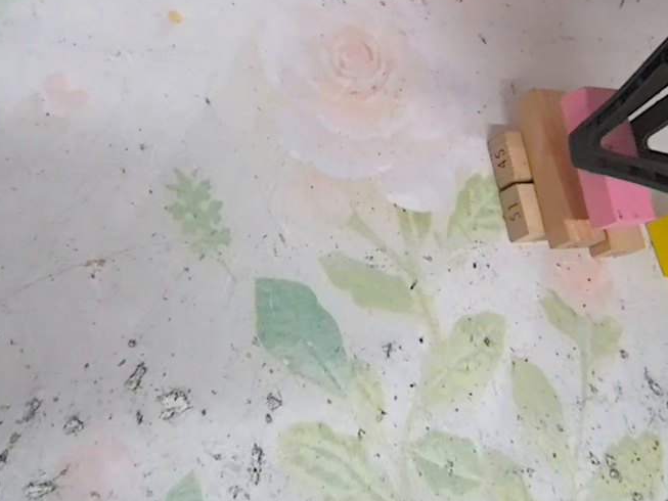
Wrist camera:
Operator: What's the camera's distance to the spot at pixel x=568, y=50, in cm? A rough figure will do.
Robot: 40 centimeters
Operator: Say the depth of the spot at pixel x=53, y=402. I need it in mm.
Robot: 238 millimeters
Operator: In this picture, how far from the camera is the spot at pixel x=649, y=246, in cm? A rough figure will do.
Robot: 38 centimeters
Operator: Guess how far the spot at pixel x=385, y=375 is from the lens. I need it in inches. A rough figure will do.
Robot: 12 inches
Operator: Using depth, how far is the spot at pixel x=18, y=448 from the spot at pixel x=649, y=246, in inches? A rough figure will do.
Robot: 13 inches
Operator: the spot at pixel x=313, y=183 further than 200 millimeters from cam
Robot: yes
